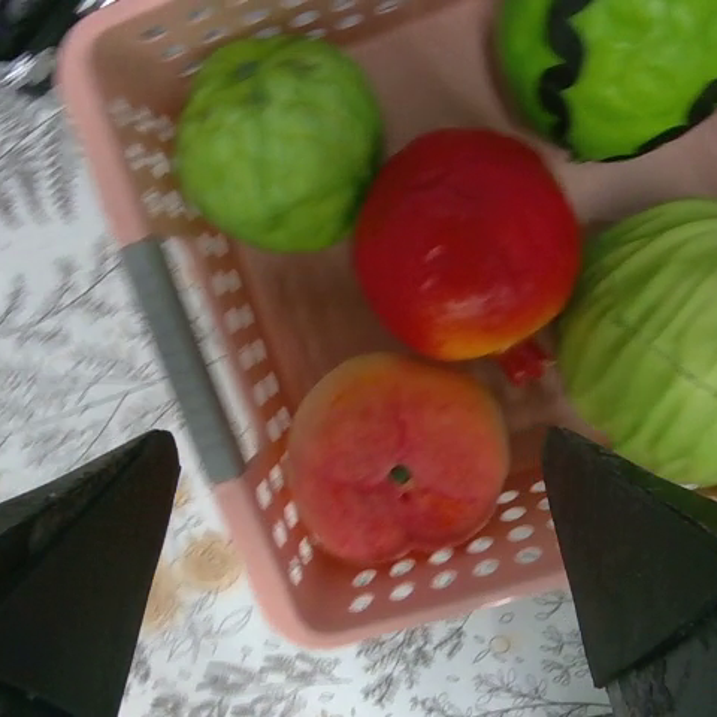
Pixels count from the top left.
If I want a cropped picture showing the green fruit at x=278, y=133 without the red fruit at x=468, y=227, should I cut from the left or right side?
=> Right.
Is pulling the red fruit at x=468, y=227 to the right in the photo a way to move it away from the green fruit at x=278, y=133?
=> Yes.
